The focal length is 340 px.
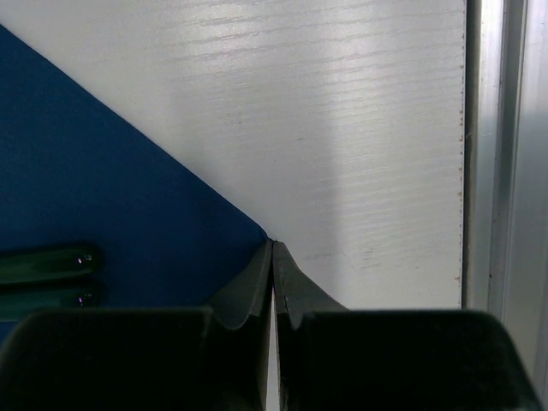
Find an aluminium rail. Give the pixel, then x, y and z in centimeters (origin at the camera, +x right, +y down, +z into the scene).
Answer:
[505, 171], at (10.6, -1.8, 15.3)

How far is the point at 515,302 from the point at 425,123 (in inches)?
4.44

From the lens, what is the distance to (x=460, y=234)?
0.527ft

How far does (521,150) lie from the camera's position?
5.92 inches

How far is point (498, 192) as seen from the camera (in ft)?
0.513

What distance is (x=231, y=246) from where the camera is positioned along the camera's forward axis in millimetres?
146

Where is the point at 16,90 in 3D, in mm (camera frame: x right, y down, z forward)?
(-93, -43, 118)

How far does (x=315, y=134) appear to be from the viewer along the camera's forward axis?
13.7 cm

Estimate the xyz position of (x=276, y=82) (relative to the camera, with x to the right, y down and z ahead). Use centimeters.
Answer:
(0.0, -4.9, 12.9)

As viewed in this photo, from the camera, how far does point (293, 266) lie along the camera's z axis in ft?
0.371

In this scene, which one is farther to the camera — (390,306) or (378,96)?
(390,306)

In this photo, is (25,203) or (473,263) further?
(473,263)

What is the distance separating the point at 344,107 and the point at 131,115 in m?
0.083

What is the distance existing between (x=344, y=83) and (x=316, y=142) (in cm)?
2.5

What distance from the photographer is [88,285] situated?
0.138 m

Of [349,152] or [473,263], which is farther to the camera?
[473,263]

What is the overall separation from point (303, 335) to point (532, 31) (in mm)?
165

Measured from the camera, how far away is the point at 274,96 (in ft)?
0.428
